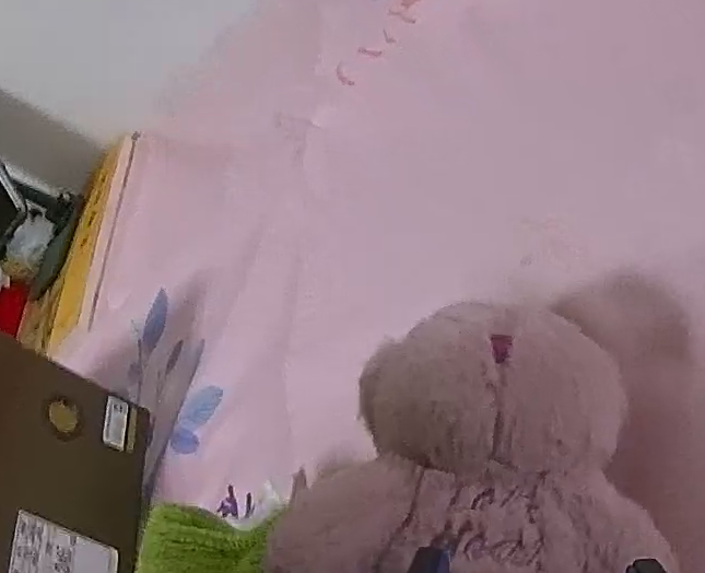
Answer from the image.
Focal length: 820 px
What distance separates pixel [402, 277] from the camera (centimeters)? No need to be exact. Seen from the camera, pixel [402, 277] lies at a depth of 31 centimetres.
Find out if pixel [242, 218] is farther than 100 centimetres from the camera
Reply YES or NO. NO
I'd like to know the distance between pixel [567, 539] and pixel [449, 255]. (Unit: centimeters) No need to be exact. The vector from pixel [567, 539] to pixel [449, 255] has a length of 17 centimetres.
Which one is more in the foreground, pixel [531, 357] or pixel [45, 155]? Between pixel [531, 357] and pixel [45, 155], the one more in the foreground is pixel [531, 357].
If I'm looking through this camera, how far away is pixel [567, 539] (centimeters)? No need to be exact. The camera sees pixel [567, 539] at a depth of 14 centimetres.
How far into the scene is pixel [110, 290], counting from the camera (centimeters)? No need to be exact. Measured from the camera, pixel [110, 290] is 59 centimetres away.
How much distance separates the camera from pixel [449, 255] (centimeters)? No need to be exact. Along the camera's viewing axis, pixel [449, 255] is 30 centimetres out.
